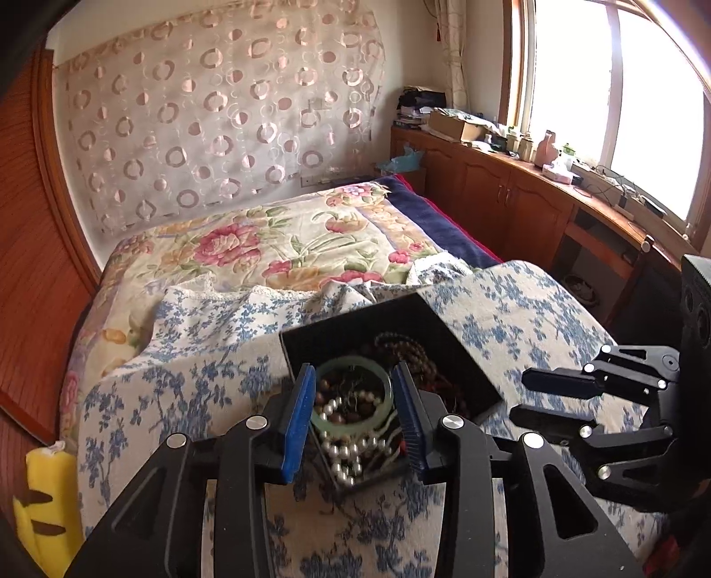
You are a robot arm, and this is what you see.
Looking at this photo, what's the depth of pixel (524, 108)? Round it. 1.3 m
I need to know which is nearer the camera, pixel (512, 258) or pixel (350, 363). pixel (350, 363)
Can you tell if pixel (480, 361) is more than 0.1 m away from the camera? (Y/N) Y
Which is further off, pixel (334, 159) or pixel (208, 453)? pixel (334, 159)
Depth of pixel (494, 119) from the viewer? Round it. 1.4 m
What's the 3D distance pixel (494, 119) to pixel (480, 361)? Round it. 2.0 m
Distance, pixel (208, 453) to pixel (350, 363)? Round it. 0.2 m
